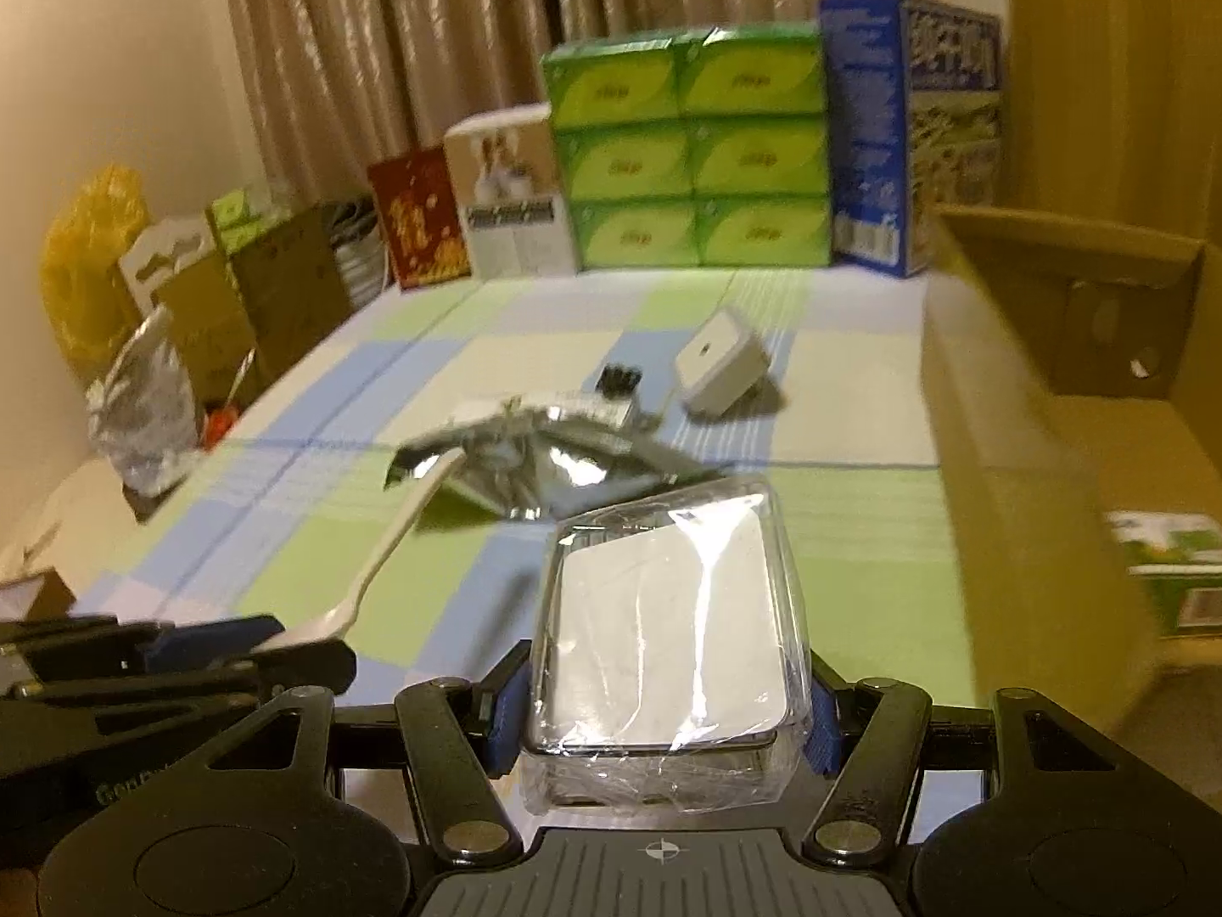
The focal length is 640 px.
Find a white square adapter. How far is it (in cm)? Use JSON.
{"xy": [721, 360], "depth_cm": 37.9}
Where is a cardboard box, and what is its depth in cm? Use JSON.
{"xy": [915, 69], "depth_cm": 42.9}
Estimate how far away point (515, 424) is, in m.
0.333
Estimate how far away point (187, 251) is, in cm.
116.1
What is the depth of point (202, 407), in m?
1.025
